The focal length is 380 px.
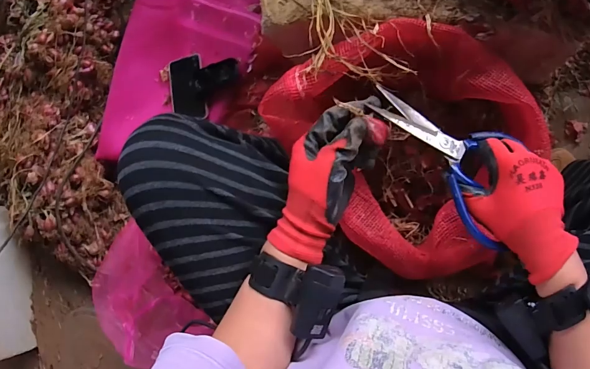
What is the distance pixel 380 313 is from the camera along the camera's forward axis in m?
0.319

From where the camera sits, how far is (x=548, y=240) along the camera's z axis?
27.5 centimetres

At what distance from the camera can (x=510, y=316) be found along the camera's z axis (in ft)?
1.009

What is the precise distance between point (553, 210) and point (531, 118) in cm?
14.7

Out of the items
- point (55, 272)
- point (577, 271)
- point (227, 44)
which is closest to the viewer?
point (577, 271)

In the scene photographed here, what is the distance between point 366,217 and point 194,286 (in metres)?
0.248

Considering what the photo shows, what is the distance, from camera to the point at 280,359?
0.342m

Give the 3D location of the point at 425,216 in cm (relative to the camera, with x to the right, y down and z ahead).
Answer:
(20.3, 4.9, 56.9)

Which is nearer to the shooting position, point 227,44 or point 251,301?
point 251,301

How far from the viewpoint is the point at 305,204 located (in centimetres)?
35.3

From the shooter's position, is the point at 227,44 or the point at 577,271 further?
the point at 227,44

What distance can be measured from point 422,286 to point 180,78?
69.6 centimetres

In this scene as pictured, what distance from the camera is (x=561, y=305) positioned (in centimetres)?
26.4

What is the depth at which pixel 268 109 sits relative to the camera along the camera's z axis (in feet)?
1.519

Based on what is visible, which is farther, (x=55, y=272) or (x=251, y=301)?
(x=55, y=272)

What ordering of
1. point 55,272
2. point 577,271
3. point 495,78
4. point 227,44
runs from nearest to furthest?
point 577,271, point 495,78, point 227,44, point 55,272

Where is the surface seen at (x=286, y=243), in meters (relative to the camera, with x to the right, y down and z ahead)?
(-0.008, 0.055, 0.357)

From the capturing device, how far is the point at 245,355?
0.335 meters

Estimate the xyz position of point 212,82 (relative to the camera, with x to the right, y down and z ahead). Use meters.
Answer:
(-0.185, -0.228, 0.815)

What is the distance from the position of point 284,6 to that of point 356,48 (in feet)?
0.435

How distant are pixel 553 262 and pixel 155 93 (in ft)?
2.846

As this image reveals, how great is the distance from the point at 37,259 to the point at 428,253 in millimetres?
1282

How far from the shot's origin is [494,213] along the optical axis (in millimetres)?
305
